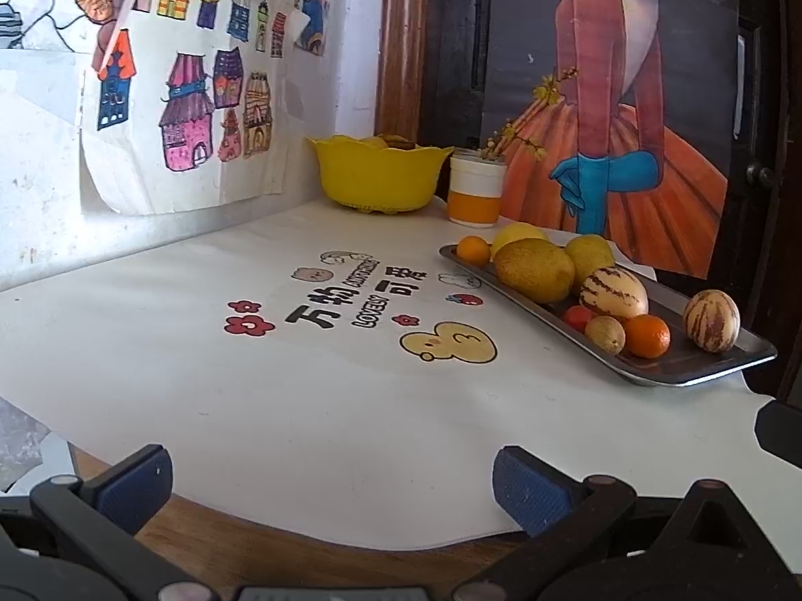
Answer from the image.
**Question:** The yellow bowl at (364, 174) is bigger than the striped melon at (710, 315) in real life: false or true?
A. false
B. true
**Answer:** B. true

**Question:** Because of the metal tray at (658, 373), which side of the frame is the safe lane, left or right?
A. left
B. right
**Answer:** A. left

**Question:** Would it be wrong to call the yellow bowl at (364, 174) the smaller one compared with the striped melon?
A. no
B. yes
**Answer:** B. yes

